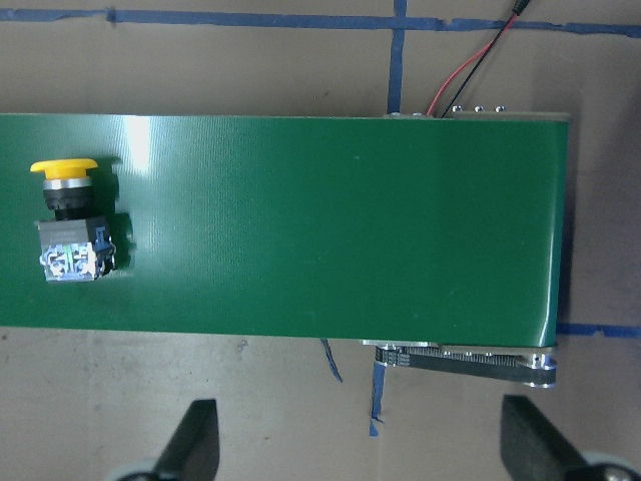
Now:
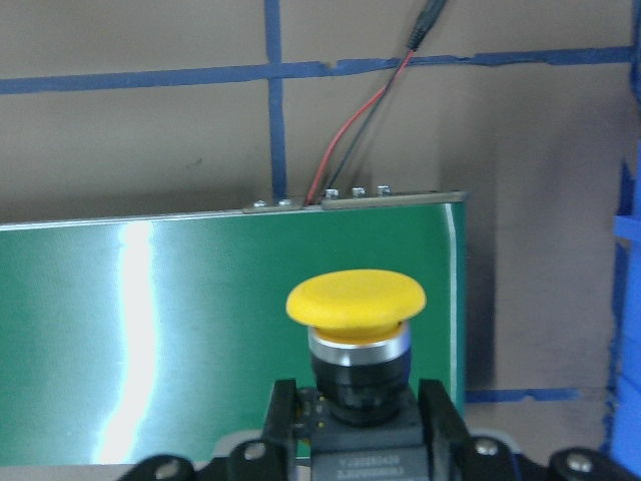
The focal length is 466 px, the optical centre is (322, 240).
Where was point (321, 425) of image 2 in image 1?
on the gripper
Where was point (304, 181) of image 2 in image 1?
hidden
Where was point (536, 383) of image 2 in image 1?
[605, 318]
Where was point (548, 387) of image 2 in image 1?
[616, 323]
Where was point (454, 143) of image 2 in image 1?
[545, 95]
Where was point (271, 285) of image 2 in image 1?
[400, 178]
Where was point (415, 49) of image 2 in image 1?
[518, 13]
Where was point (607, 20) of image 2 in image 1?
out of view
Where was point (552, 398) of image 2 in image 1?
[619, 334]
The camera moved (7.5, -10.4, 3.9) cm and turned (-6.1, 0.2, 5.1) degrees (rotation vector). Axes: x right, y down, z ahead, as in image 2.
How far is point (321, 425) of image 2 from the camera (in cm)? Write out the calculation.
Match in image 1: it moves with the camera, so can't triangulate
Depth by eye ≈ 13.1 cm
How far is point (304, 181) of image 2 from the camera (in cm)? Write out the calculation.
Match in image 1: hidden, so can't triangulate
Depth by eye ≈ 32.6 cm
